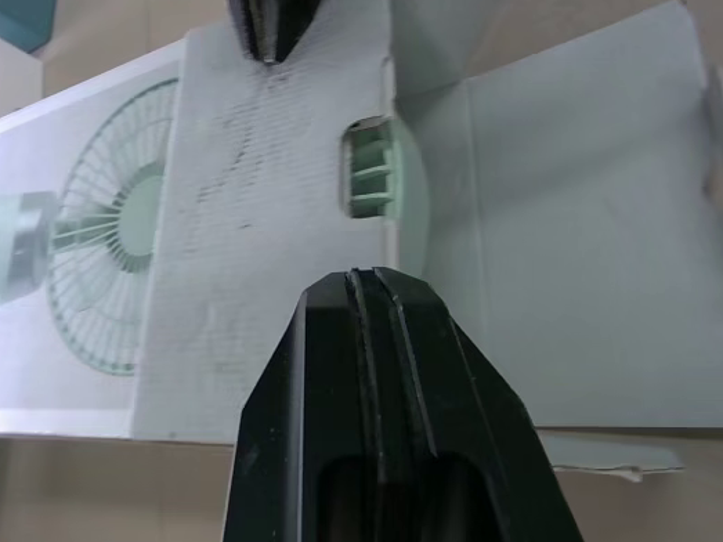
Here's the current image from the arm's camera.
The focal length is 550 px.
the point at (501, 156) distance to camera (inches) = 8
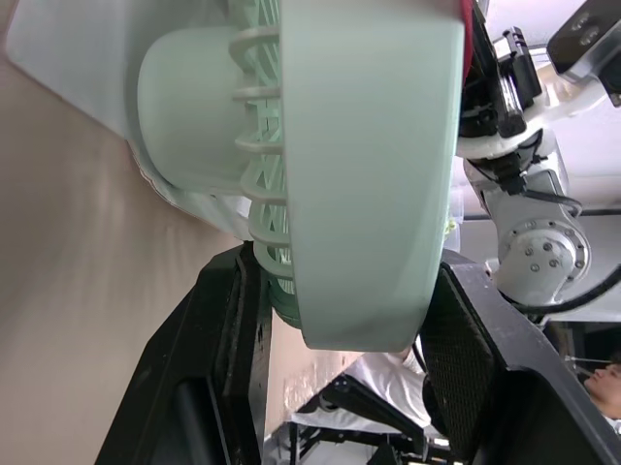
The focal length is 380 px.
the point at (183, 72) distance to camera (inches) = 4
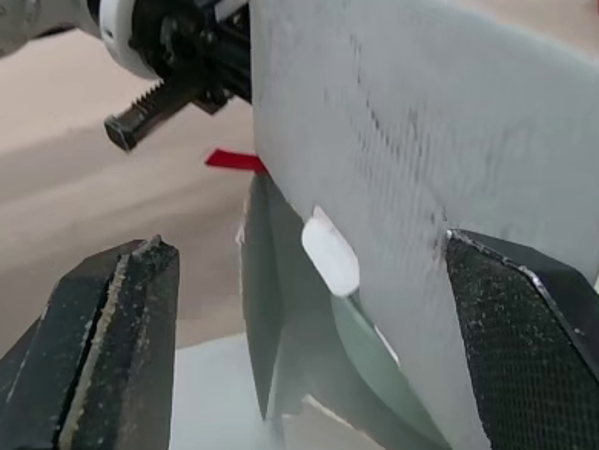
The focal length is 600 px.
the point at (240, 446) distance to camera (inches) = 8
